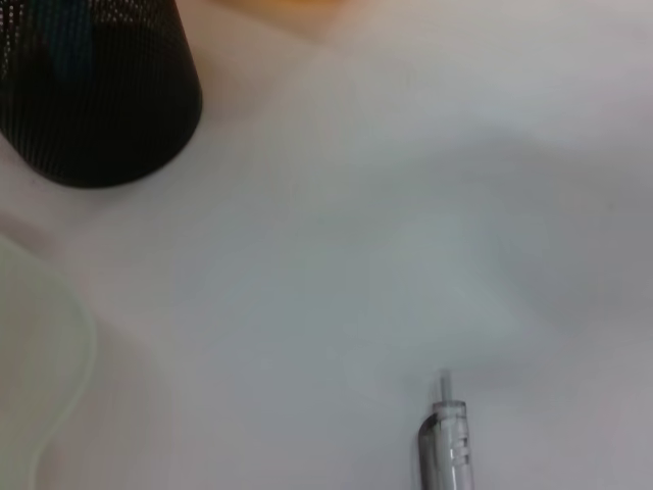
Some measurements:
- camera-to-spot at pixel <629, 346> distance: 21.8cm
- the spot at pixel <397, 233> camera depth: 23.8cm
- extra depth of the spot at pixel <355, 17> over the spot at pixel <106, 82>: 8.1cm
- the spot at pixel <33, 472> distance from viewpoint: 20.1cm
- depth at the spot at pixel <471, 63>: 27.1cm
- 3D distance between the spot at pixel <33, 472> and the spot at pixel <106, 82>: 12.8cm
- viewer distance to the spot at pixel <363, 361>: 21.7cm
